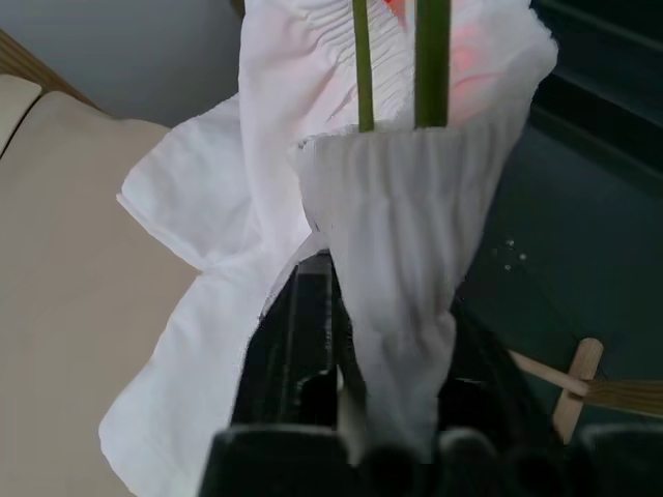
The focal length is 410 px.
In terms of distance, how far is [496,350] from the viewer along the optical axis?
0.229 feet

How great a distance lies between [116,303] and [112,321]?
0.55 inches

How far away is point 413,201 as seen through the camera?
0.068m

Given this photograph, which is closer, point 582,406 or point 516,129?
point 516,129

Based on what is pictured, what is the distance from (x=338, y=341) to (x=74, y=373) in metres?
0.321

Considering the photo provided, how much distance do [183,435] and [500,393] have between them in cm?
20.8

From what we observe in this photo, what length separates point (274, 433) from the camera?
0.056 metres

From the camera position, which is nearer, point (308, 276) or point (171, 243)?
point (308, 276)

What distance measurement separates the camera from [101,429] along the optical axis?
0.896ft

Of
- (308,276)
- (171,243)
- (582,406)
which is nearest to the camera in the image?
(308,276)

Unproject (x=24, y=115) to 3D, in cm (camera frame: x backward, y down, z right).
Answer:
(-45.4, -14.8, -33.9)

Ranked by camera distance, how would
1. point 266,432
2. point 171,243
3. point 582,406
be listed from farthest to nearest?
point 582,406 → point 171,243 → point 266,432

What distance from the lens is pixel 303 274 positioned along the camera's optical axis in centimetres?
7.9

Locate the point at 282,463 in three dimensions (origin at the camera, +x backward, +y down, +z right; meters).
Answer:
(-0.051, 0.027, -0.006)

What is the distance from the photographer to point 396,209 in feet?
0.222

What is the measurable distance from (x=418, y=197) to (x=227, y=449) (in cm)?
4.7

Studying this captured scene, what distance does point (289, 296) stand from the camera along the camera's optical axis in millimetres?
74

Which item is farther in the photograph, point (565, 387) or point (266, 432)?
point (565, 387)

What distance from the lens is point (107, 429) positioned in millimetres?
270

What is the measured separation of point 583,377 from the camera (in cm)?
81.7

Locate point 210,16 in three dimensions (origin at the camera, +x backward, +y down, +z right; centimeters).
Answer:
(-92.4, -52.7, -26.4)

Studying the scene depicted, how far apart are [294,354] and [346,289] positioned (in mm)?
13
